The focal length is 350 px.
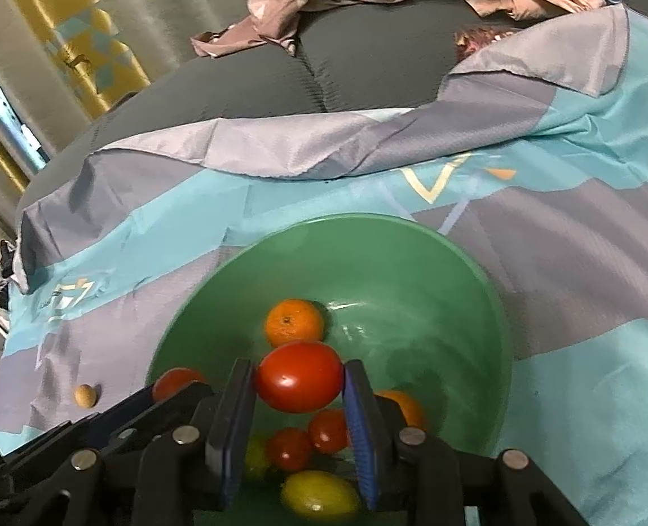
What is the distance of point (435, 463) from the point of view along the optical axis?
0.065 metres

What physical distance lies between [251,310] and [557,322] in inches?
8.85

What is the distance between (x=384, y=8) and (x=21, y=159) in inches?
45.23

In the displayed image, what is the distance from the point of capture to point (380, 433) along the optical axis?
7.8 cm

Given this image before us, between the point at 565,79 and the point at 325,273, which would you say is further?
the point at 565,79

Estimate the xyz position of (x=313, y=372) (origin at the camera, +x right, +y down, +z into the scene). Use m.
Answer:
(-0.003, 0.034, 0.106)

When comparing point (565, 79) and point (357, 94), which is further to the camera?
point (357, 94)

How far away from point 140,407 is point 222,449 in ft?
0.346

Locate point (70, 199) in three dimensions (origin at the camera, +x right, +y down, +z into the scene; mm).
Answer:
(-465, -127, 509)

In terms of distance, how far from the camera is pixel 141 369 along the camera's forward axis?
30.5cm

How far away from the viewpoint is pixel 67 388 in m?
0.326

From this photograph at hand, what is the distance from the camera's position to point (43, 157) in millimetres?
845

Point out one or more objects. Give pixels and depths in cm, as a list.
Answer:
- brighter red tomato [299,376]: 10.5 cm
- yellow tomato [318,493]: 15.0 cm

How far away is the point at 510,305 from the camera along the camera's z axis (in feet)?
0.734

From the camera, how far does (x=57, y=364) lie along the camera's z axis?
33.9 cm

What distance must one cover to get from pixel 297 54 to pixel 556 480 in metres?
0.576

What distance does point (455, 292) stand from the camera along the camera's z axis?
184mm
